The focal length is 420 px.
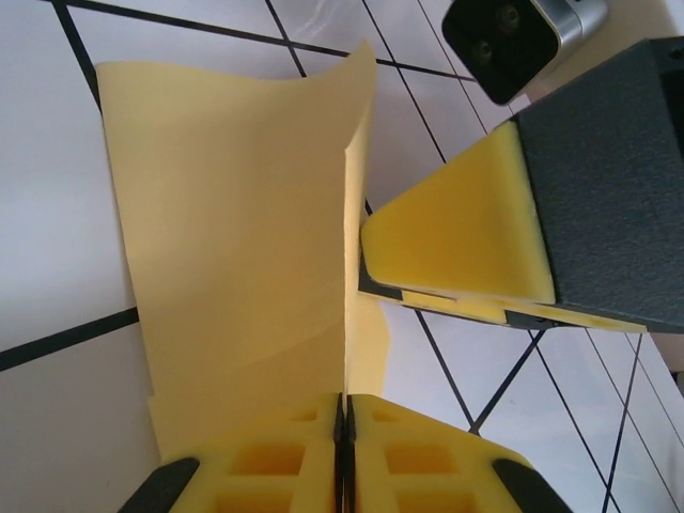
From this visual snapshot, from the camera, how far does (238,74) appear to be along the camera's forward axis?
17.0cm

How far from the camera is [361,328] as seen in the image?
6.45 inches

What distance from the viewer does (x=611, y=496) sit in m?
0.259

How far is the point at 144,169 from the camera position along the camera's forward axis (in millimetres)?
127

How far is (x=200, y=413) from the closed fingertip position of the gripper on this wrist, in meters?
0.042

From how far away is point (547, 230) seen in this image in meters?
0.077

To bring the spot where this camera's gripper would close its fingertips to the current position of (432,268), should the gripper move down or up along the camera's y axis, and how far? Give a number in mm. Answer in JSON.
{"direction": "up", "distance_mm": 32}

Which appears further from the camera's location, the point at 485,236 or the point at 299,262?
the point at 299,262

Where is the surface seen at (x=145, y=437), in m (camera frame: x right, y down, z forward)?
(-0.047, 0.043, 0.101)

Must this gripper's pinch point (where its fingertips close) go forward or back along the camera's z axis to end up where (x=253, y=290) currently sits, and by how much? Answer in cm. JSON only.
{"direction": "forward", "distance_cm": 3.8}

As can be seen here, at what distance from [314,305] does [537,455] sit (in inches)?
6.47

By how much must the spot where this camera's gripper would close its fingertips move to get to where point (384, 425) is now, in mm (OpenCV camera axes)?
(6, -5, -20)

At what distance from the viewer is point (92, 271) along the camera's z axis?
107mm

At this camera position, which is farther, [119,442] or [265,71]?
[265,71]

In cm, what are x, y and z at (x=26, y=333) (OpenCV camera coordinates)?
(-7.0, 1.7, 9.3)

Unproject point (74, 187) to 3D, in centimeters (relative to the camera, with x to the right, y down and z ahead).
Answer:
(-7.0, -1.9, 11.1)

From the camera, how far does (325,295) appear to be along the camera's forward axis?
13.6 centimetres

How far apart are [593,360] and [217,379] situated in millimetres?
315

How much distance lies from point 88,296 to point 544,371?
25.3 centimetres

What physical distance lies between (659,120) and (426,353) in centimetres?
13.0

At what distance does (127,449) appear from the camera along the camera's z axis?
0.098 meters

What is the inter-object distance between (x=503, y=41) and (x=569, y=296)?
0.357 feet

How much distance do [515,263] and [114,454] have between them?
0.316 feet

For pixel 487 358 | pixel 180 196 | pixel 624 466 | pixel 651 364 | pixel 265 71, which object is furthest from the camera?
pixel 651 364

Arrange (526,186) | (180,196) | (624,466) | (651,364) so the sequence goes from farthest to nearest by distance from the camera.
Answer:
(651,364) > (624,466) > (180,196) > (526,186)

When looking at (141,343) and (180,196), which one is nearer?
(141,343)

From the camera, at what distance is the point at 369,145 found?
21.5 centimetres
